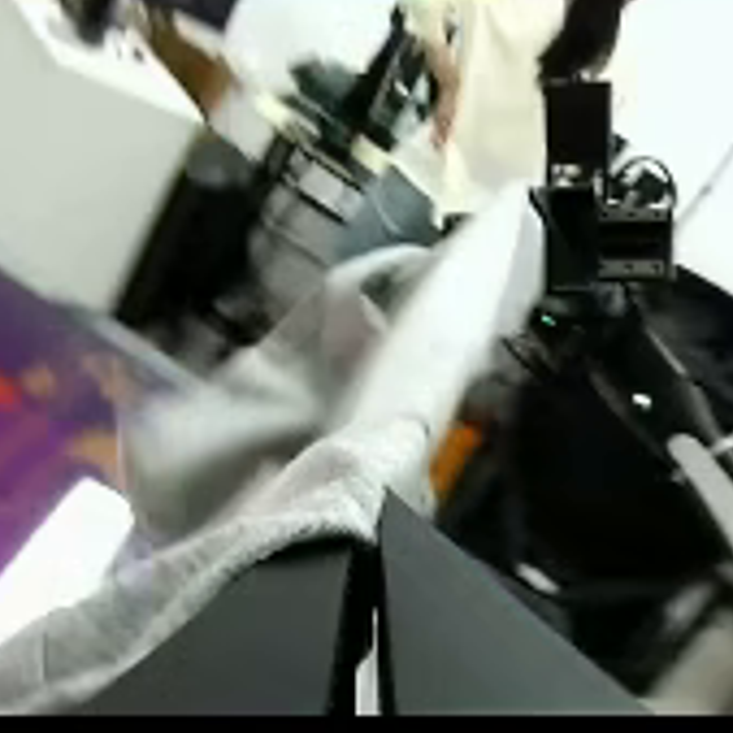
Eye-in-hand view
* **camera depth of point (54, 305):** 129 cm
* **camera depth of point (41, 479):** 101 cm
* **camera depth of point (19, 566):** 90 cm
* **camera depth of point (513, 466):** 184 cm
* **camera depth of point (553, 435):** 179 cm
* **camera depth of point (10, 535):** 92 cm
